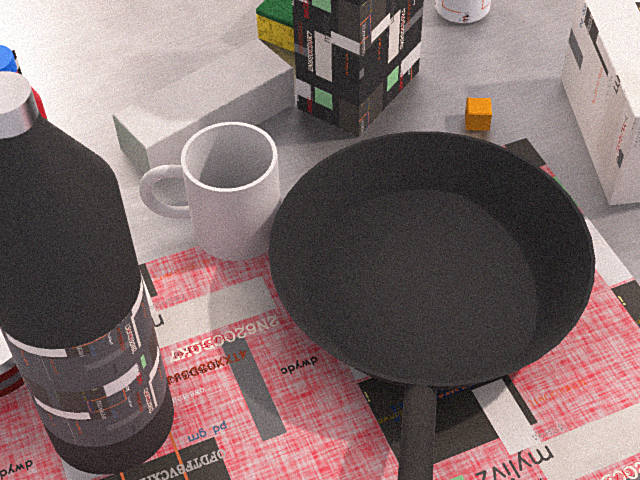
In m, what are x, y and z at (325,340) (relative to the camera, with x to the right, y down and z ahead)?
(0.004, 0.072, 0.760)

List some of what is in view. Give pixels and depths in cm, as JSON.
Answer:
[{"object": "block", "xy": [204, 103], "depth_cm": 88.8}, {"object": "mug", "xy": [219, 210], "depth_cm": 78.8}]

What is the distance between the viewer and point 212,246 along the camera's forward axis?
82.7 centimetres

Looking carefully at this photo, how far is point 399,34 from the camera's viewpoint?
895 mm

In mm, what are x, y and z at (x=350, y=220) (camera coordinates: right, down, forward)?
(25, -16, 852)

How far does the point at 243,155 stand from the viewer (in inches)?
33.04

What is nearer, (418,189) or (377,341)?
(377,341)

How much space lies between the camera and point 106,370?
2.061 feet

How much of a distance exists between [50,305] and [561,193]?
1.371 ft

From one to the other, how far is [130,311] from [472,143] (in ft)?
1.156

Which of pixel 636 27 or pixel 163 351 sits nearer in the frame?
pixel 163 351

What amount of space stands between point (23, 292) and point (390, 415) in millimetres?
294

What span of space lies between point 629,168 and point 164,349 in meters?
0.387

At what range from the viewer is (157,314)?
0.803 metres

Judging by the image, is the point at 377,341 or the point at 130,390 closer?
the point at 130,390

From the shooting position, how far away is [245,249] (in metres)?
0.824

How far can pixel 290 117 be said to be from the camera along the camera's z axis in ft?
3.072

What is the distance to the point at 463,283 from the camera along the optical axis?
31.90 inches
